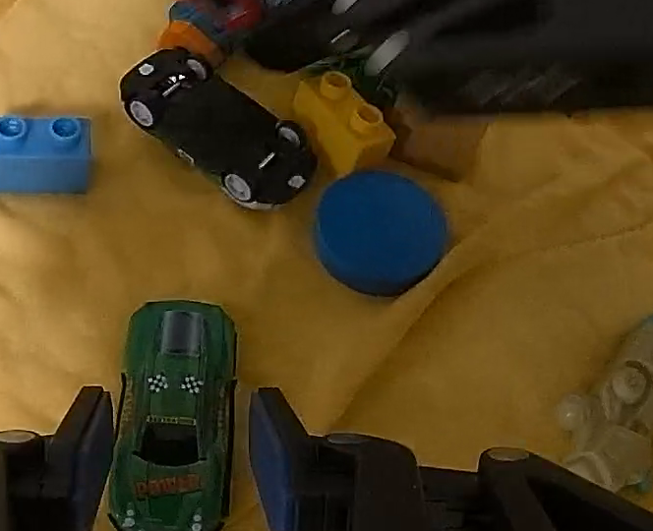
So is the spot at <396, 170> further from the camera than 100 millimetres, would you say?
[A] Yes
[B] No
A

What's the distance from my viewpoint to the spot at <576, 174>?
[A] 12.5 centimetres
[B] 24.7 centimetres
B

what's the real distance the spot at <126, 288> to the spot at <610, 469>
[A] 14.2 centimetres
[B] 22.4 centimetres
A

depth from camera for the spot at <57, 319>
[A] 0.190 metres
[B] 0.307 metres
A

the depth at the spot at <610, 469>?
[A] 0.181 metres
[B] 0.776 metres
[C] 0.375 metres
A

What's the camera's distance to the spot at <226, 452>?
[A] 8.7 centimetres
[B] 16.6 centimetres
B

